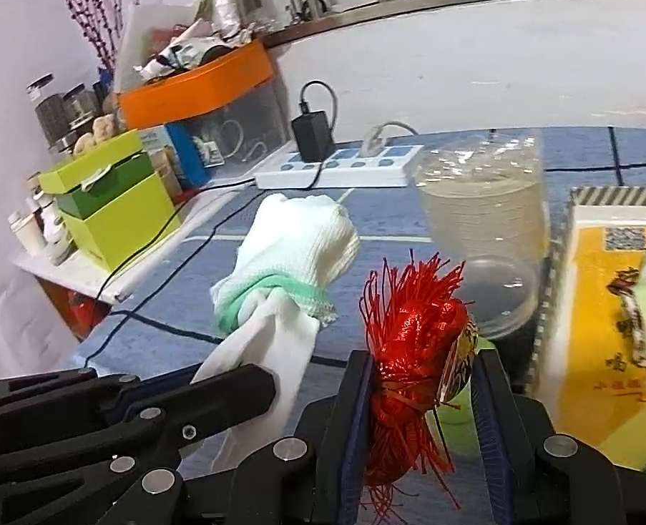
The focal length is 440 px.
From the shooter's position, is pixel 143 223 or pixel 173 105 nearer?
pixel 143 223

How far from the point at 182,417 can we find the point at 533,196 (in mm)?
226

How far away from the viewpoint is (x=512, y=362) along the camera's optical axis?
23.1cm

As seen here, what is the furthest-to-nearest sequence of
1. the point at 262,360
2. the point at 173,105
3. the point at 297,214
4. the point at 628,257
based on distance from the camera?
the point at 173,105, the point at 628,257, the point at 297,214, the point at 262,360

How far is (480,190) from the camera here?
0.26m

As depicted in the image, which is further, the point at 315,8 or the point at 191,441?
the point at 315,8

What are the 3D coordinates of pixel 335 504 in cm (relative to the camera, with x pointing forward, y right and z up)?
(6.9, 0.0, -4.2)

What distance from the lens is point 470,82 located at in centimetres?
63.2

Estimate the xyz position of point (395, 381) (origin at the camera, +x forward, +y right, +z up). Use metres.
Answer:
(0.112, 0.018, -0.031)

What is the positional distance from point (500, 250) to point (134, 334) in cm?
38.1

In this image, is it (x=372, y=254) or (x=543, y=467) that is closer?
(x=543, y=467)

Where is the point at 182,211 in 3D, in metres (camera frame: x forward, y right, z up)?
(0.742, -0.248, 0.086)

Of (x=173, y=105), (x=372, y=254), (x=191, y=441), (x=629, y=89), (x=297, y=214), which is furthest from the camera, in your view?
(x=173, y=105)

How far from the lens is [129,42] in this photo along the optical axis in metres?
0.69

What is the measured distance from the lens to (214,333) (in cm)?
40.4

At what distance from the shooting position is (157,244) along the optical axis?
2.146ft

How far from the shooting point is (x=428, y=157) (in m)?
0.30

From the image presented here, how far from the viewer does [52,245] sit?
88.9 centimetres

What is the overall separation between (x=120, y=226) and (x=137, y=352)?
267mm

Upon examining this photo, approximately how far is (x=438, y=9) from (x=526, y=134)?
0.841 feet

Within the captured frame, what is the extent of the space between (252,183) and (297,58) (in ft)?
0.90

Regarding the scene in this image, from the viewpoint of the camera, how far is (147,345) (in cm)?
42.8

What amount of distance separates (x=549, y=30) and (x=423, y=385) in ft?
2.04
